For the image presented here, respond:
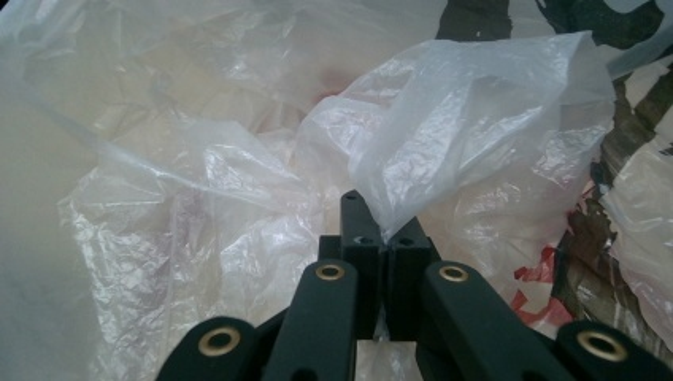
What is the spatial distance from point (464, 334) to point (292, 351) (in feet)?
0.092

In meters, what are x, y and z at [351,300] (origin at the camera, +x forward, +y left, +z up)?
(0.065, -0.003, -0.021)

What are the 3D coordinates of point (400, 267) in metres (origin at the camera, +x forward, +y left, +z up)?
(0.080, -0.015, -0.018)

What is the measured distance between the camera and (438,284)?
7.0cm

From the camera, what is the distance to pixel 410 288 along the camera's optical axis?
0.081m

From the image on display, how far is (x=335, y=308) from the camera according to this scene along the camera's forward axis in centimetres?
6.3

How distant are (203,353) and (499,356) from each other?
46 millimetres

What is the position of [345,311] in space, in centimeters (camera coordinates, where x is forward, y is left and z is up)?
(6.2, -0.2, -2.2)

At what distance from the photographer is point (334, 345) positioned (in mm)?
54

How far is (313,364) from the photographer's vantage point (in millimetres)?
50

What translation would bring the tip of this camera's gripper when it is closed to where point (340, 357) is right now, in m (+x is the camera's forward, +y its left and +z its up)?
(-0.061, 0.008, -0.017)

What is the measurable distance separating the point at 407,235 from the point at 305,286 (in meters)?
0.030

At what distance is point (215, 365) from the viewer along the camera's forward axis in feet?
0.170

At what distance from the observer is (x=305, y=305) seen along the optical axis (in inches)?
2.51

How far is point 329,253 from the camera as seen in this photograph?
92mm

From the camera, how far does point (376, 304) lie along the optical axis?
0.085 m

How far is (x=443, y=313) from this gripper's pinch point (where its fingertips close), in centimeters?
5.1

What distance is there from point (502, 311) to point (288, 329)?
0.038 m

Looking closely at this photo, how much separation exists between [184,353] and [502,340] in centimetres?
5.1
